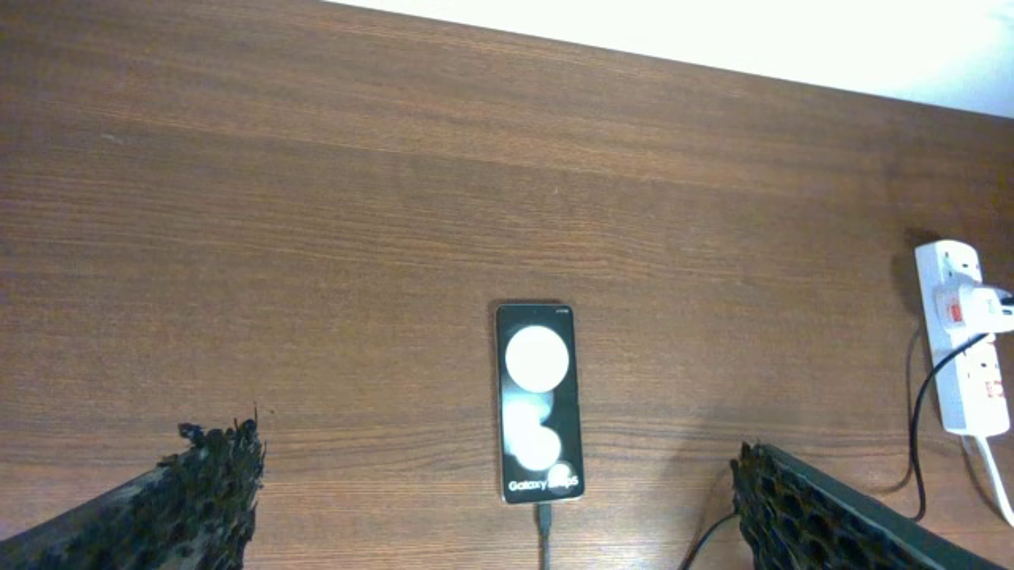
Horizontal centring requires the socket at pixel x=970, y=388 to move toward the left.
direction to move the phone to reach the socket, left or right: right
